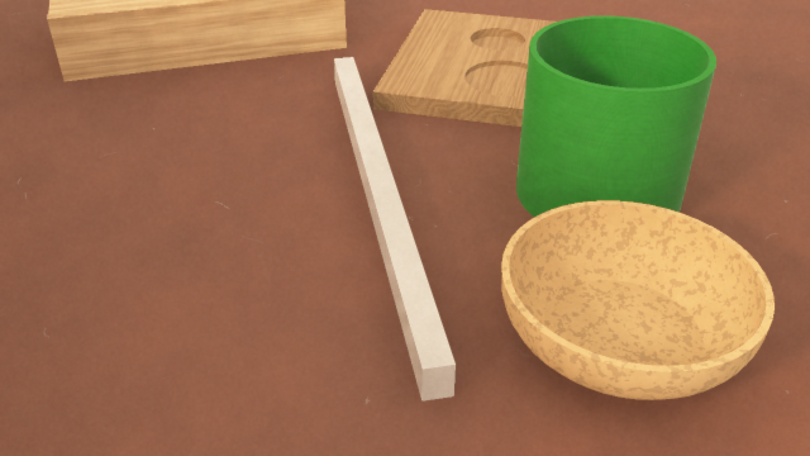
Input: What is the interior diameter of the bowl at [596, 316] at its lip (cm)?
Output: 9.4 centimetres.
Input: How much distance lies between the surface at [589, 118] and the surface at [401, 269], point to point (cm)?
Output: 10.2 centimetres.
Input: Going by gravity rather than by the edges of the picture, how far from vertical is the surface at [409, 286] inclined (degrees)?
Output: 90°.
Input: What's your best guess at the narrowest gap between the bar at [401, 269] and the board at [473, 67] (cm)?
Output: 0.6 centimetres.
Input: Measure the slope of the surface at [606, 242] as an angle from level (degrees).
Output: 58°.
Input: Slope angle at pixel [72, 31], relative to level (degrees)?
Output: 90°.
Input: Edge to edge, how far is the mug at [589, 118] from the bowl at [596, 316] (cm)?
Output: 1.5 centimetres.
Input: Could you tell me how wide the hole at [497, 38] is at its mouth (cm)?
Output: 3.6 centimetres.
